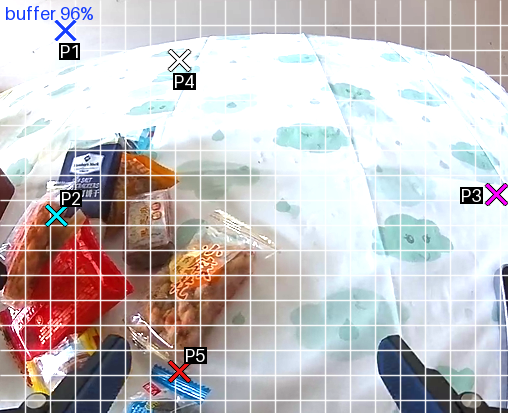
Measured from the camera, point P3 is 22.3 centimetres away.
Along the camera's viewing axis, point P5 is 14.4 centimetres out.
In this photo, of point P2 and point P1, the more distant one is point P1.
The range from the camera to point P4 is 43.5 centimetres.
